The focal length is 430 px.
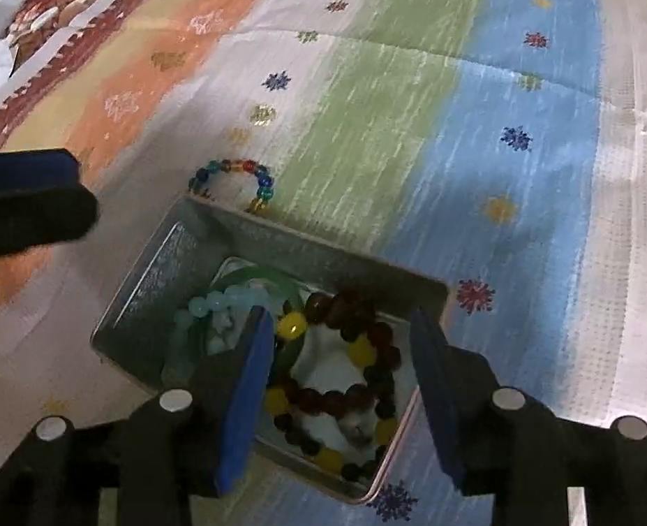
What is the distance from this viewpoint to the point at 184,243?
0.725ft

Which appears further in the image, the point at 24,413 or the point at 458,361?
the point at 24,413

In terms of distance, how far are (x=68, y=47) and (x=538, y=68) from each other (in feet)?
1.780

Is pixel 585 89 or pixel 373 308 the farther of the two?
pixel 585 89

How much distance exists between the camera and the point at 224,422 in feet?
0.263

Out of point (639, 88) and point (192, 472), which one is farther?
point (639, 88)

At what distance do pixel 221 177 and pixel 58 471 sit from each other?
256mm

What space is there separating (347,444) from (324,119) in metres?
0.221

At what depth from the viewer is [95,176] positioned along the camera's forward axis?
312 mm

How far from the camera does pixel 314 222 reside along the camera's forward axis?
270 millimetres

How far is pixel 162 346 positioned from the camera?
0.231 m

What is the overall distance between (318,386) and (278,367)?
0.025 metres

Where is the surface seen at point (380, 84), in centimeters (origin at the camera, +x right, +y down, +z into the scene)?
(4.3, -13.6, 30.6)

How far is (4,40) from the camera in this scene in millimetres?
458

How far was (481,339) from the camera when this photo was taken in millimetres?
216

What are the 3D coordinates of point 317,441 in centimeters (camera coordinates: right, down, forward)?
(-0.4, 9.1, 20.7)

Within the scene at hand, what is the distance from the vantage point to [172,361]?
9.32 inches
